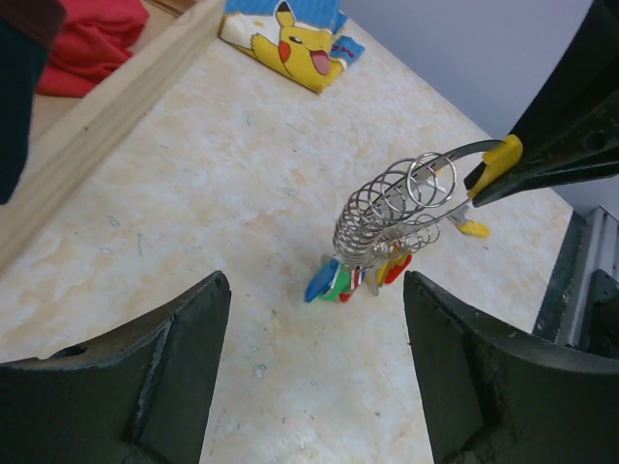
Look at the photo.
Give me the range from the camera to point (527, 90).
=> 64.7 centimeters.
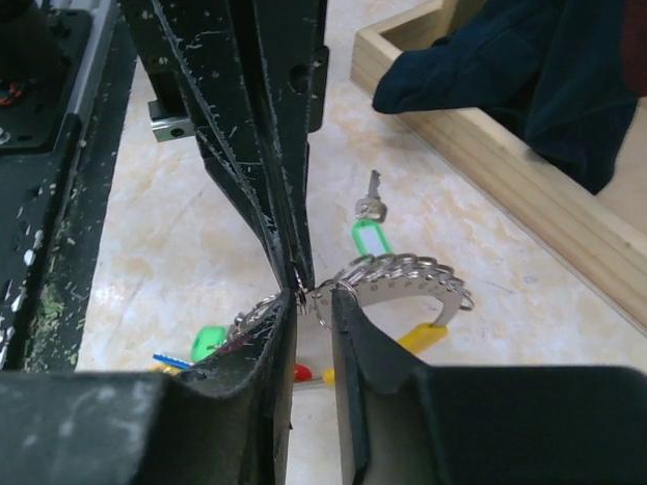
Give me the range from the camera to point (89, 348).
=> 25.3 centimeters.
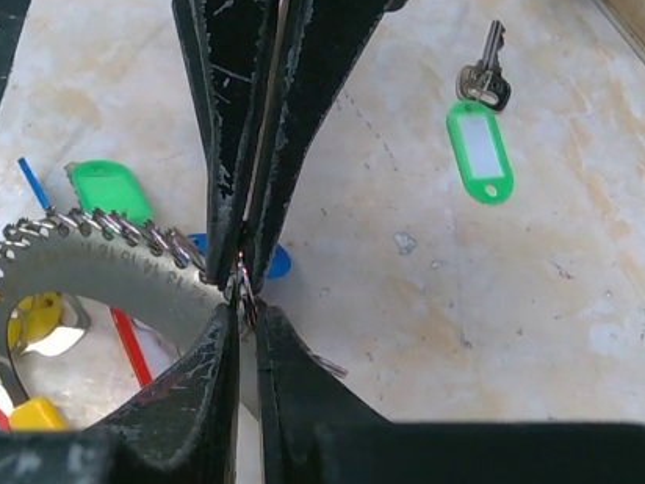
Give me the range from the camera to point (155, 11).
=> 26.3 centimeters.
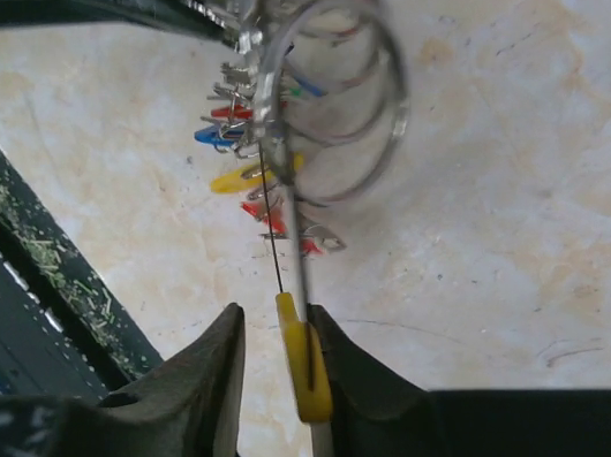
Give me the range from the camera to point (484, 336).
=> 23.1 centimeters.
